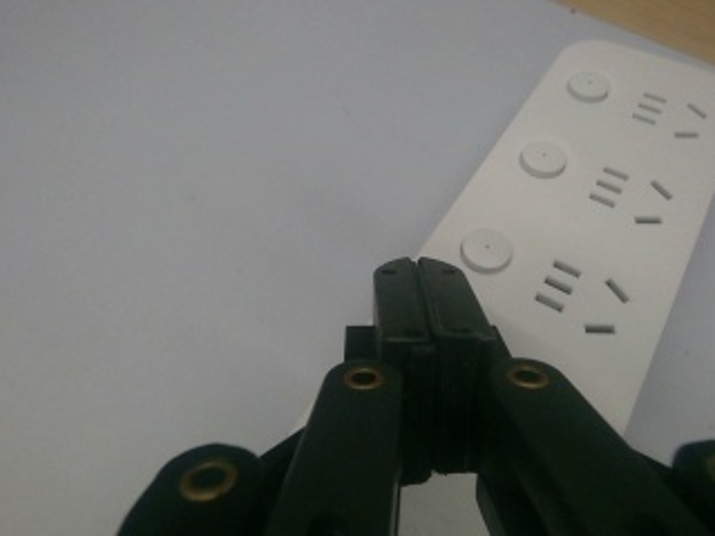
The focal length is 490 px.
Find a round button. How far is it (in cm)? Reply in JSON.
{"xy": [485, 246], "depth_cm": 14.6}
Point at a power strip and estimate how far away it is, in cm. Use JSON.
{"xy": [568, 231], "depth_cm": 14.9}
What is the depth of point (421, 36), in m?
0.260
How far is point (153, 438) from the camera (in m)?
0.151
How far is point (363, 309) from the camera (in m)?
0.173
